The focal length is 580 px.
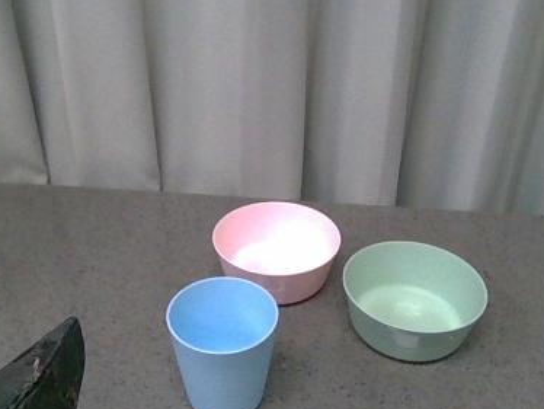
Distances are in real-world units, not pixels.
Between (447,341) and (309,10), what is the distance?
1.161ft

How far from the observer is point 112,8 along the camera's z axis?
0.580 meters

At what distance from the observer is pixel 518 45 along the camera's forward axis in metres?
0.591

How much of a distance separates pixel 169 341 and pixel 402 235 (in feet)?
0.940

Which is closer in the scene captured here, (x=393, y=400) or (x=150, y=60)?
(x=393, y=400)

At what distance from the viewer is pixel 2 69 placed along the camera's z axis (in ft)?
2.054

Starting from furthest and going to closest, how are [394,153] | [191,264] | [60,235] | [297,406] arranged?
[394,153] → [60,235] → [191,264] → [297,406]

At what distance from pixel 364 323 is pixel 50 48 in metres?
0.446

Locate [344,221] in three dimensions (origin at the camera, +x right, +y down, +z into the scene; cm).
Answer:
(8.1, 2.0, 65.9)

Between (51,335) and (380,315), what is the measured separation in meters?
0.454

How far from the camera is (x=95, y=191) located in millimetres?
704

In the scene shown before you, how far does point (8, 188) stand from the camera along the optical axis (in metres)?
0.706

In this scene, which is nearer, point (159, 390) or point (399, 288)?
point (159, 390)

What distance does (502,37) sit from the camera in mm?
587

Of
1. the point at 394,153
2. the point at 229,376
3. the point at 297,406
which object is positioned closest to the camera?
the point at 229,376

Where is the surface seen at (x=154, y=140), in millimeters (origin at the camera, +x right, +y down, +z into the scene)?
(-139, -76, 688)

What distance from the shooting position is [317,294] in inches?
21.37

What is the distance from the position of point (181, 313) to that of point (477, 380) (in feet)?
0.786

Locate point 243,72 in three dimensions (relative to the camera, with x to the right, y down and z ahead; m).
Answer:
(-0.030, -0.140, 0.611)

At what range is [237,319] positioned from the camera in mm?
438

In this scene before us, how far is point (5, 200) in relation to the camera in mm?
683

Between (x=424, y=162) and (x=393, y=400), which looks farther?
(x=424, y=162)

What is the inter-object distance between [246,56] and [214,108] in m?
0.077
